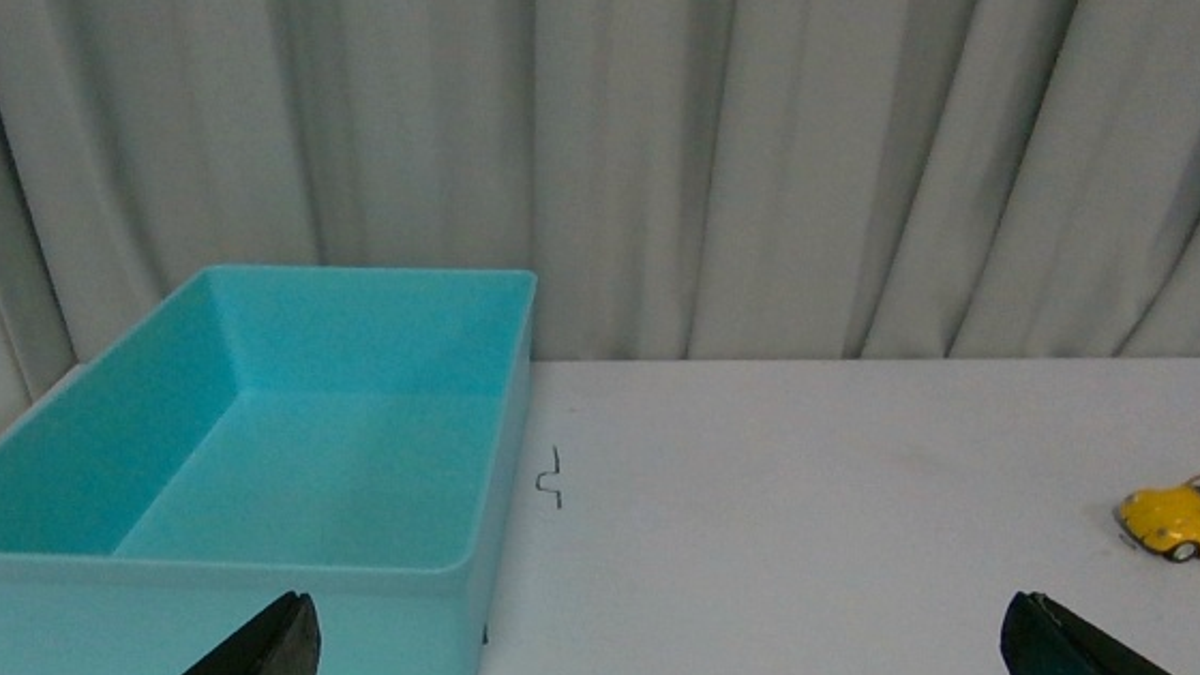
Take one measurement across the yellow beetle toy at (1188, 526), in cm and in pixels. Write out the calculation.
Actual size ≈ 4.3 cm
Opposite edges: (1186, 482), (1190, 557)
Size in pixels = √((1190 - 1186)² + (557 - 482)²) = 75 px
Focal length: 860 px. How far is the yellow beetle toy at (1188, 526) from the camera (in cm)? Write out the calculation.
Distance = focal length · actual size / size in pixels = 860 · 4.3 / 75 = 49.3 cm
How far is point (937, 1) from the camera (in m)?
0.528
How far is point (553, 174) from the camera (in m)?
0.572
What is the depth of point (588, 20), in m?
0.516
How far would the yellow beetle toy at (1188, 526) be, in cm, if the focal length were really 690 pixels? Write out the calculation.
Distance = focal length · actual size / size in pixels = 690 · 4.3 / 75 = 39.6 cm
